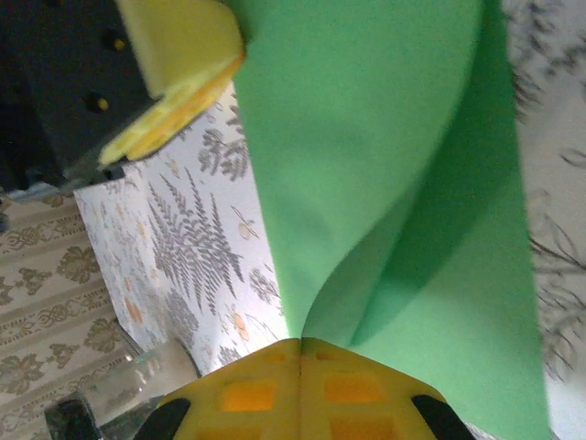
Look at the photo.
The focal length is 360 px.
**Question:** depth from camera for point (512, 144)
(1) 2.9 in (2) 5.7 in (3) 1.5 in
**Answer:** 1

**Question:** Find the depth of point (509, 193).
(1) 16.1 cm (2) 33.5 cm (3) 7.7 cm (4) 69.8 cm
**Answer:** 3

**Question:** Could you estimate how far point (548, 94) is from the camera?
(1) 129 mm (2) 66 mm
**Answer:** 2

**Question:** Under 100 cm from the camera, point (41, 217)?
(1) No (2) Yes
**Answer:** 2

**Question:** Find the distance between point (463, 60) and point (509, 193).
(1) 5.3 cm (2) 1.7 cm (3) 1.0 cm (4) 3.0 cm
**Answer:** 4

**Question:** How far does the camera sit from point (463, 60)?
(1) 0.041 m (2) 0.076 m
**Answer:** 2

